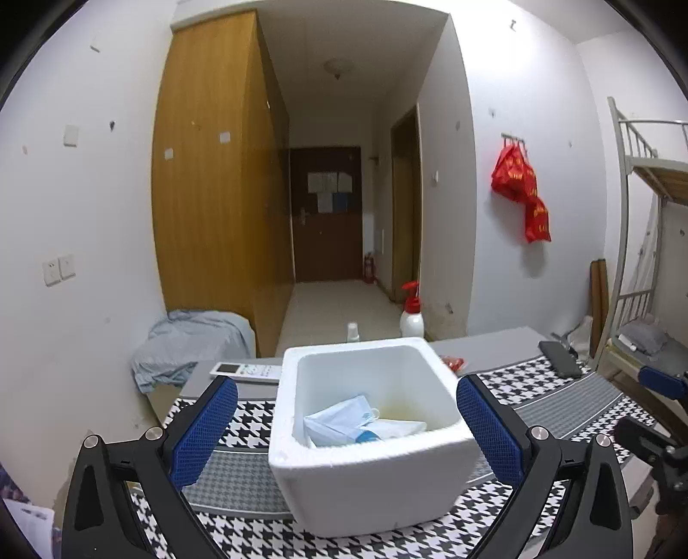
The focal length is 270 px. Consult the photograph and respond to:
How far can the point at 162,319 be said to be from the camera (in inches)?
51.77

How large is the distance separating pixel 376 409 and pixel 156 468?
0.32 meters

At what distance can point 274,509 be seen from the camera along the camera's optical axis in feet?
0.79

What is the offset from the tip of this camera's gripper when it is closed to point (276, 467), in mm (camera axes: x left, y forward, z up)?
(48, 21, -81)

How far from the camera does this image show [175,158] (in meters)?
1.11

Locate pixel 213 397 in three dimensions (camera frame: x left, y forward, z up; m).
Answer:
(0.052, 0.090, -0.039)

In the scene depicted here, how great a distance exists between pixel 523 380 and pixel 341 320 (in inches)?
89.85

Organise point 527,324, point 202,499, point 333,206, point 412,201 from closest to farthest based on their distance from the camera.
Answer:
1. point 202,499
2. point 527,324
3. point 412,201
4. point 333,206

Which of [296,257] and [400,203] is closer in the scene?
[400,203]

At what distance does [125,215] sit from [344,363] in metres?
1.36

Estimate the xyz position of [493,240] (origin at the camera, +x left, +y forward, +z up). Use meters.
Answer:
(-0.866, 1.355, 0.344)

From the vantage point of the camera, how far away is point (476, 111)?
1100mm

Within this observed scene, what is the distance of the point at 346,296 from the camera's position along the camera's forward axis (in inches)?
133.07

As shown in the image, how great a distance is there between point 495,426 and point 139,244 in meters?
1.58

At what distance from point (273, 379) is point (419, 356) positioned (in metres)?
0.32

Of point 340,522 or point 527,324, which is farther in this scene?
point 527,324

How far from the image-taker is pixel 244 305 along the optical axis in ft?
4.74

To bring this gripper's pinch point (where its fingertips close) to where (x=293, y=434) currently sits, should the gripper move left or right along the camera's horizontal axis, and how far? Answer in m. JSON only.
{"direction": "left", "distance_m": 0.041}

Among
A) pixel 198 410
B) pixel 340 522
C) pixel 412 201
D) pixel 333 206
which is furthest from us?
pixel 333 206

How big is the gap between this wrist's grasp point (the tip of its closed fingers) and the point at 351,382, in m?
0.20

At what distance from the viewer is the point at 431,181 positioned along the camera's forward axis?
5.950ft

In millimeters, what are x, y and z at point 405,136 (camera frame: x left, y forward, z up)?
(-607, 2301, 1670)

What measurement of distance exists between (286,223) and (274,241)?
95.8 centimetres

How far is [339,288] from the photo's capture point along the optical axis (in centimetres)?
370.4

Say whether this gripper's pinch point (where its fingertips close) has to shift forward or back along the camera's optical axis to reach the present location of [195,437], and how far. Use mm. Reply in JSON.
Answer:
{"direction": "back", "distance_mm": 58}

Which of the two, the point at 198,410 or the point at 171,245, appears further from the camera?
the point at 171,245

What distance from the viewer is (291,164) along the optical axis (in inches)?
136.18
